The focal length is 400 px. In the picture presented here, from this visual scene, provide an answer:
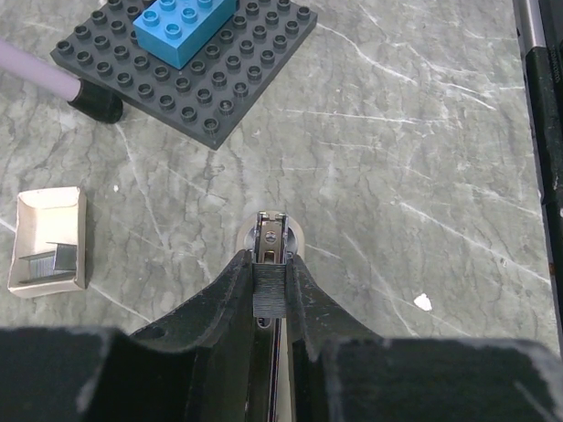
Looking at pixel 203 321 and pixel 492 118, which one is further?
pixel 492 118

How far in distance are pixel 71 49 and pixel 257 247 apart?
0.607 feet

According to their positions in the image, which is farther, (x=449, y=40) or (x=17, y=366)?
(x=449, y=40)

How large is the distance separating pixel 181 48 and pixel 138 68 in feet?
0.11

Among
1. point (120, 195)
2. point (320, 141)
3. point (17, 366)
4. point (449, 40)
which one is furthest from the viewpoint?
point (449, 40)

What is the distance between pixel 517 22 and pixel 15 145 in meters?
0.36

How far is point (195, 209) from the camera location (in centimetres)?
22.4

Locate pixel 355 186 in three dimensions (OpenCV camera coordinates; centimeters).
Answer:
(4.4, -1.4, 23.4)

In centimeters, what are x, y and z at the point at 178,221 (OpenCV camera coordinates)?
(-5.7, 0.6, 22.0)

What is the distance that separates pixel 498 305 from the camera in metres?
0.21

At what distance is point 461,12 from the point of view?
0.30 meters

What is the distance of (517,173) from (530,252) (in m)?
0.05

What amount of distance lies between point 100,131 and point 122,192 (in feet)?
0.15

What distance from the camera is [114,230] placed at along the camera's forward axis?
0.711 ft

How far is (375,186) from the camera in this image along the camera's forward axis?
235 millimetres

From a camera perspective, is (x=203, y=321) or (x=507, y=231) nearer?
(x=203, y=321)

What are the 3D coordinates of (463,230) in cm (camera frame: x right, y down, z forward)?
(10.6, 1.1, 22.6)

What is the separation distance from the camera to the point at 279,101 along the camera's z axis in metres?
0.26

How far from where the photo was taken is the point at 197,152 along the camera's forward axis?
23.9 cm

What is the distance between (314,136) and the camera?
0.25 metres

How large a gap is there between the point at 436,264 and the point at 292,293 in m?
0.14

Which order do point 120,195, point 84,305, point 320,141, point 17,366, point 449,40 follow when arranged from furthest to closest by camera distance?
point 449,40
point 320,141
point 120,195
point 84,305
point 17,366

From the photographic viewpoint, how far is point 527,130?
0.844 feet
